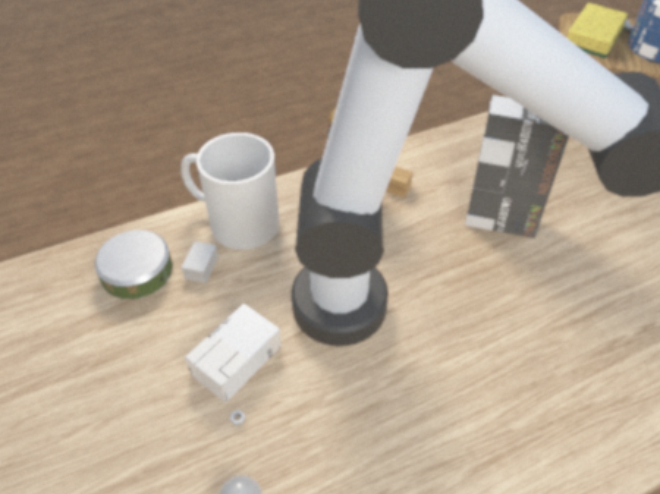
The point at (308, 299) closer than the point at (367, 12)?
no
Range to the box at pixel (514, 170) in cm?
around 75 centimetres
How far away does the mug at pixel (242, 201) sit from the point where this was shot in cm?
around 75 centimetres
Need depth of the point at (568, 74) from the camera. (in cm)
around 50 centimetres
